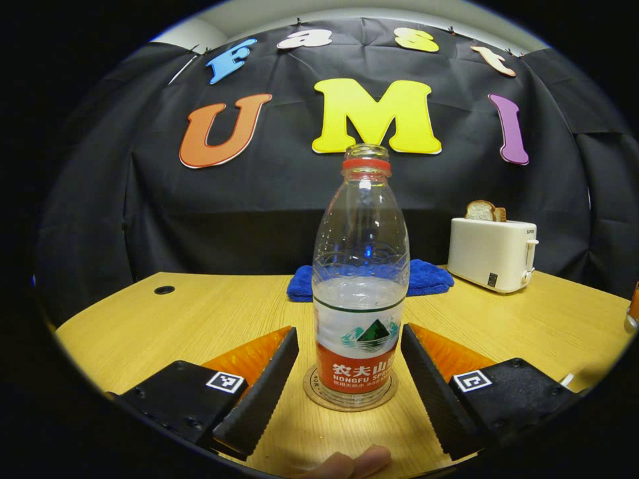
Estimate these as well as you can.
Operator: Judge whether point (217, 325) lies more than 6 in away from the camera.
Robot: Yes.
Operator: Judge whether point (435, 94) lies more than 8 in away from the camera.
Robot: Yes.
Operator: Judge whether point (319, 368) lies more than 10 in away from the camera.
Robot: No.
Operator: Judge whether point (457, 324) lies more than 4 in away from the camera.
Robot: Yes.
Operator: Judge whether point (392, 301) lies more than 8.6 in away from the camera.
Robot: No.
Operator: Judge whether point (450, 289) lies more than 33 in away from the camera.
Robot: No.
